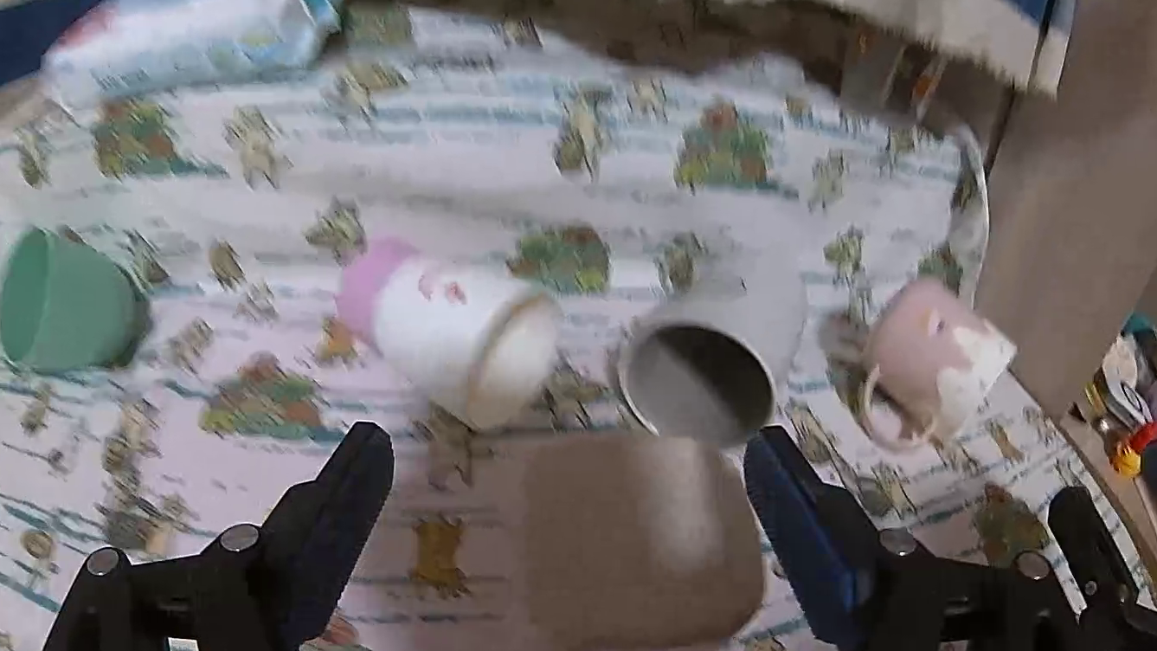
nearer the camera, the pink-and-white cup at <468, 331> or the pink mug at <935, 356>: The pink-and-white cup
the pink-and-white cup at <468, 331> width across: 68 mm
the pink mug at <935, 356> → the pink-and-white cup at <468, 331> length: 272 mm
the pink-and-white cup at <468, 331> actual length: 122 mm
